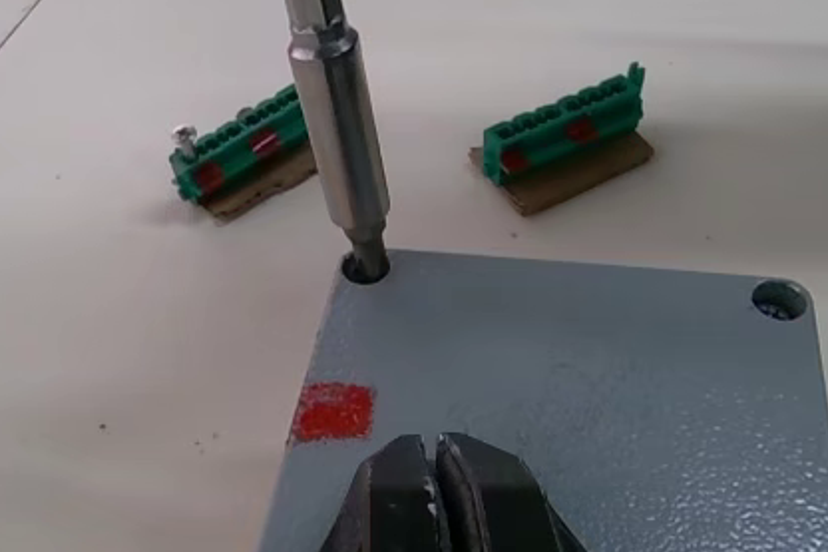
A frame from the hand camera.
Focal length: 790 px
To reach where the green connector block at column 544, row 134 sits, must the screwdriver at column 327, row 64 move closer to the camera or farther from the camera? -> Farther.
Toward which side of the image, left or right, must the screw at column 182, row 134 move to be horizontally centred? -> Right.
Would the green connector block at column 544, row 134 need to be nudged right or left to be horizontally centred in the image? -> Left.
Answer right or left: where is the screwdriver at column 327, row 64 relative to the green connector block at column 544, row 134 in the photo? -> Left.
